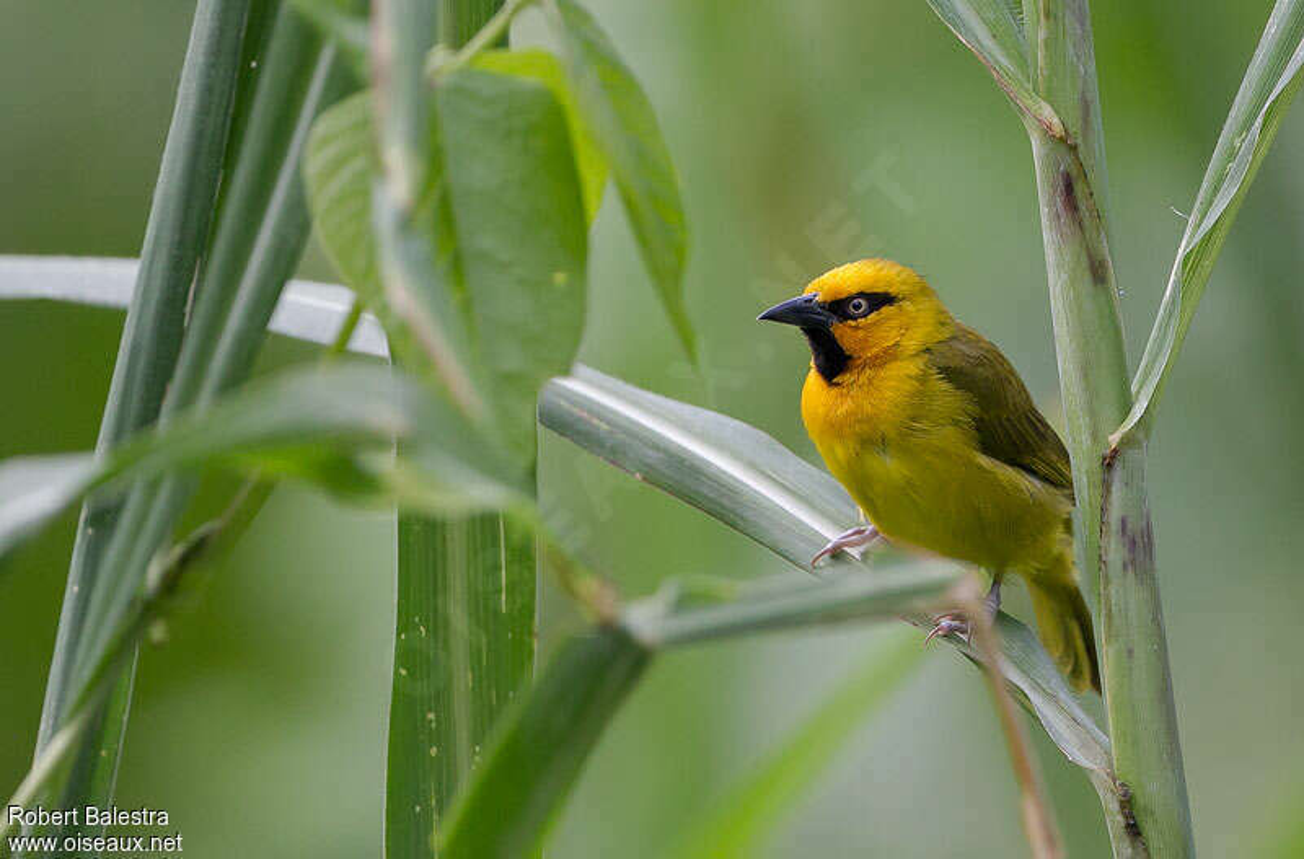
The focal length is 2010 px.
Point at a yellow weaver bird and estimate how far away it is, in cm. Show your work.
Pixel: (939, 442)
Edges: (822, 276), (1099, 687)
Size in the image = √((1099 − 822)² + (687 − 276)²) = 496 px
Actual size ≈ 11.8 cm
Depth = focal length × actual size ÷ size in the image = 2010 × 11.8 ÷ 496 = 47.8 cm
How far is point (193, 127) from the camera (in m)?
0.234
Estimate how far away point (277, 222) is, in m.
0.231
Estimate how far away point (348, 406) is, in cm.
18.1
